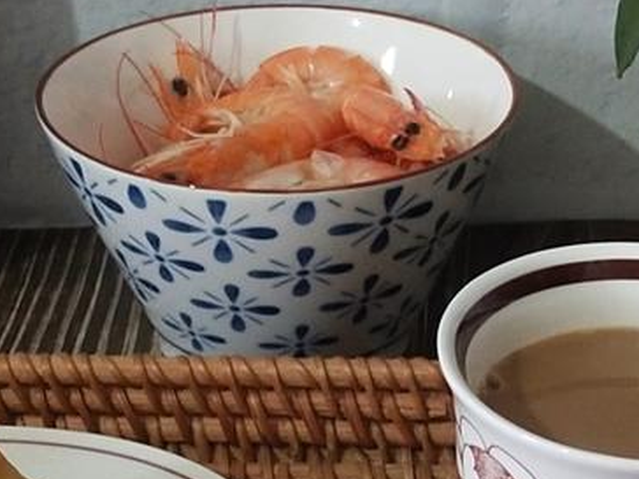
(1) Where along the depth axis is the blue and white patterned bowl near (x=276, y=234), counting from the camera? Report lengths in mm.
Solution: 606 mm.
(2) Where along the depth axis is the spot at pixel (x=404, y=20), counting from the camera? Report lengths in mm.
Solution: 690 mm.
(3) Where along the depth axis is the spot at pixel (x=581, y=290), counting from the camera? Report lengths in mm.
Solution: 552 mm.
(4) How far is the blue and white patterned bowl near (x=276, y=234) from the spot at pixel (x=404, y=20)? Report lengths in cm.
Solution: 11.0 cm.
